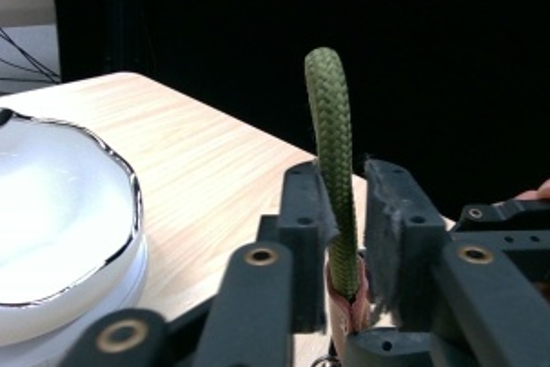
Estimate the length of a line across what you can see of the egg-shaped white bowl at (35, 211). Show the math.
Real span ≈ 12.5 cm
Edge pixels: (35, 119), (35, 335)
Apparent span = 335 - 119 = 216 px
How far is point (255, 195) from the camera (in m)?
0.411
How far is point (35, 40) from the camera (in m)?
1.568
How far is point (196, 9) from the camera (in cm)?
118.4
